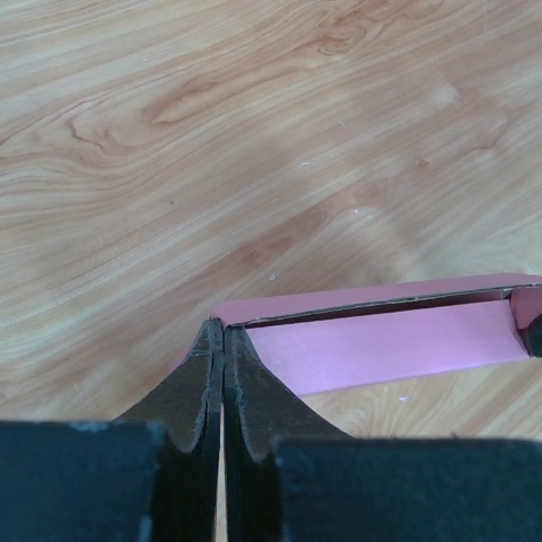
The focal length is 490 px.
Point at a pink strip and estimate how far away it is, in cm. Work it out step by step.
Position in the image: (343, 352)
Edge pixels: (385, 314), (392, 380)
Span in pixels = √((392 - 385)² + (380 - 314)²) = 66 px
Real span ≈ 2.2 cm
Depth = focal length × real span / span in pixels = 490 × 2.2 / 66 = 16.3 cm
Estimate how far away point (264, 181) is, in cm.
27.2
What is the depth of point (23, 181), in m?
0.236
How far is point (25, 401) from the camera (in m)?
0.207
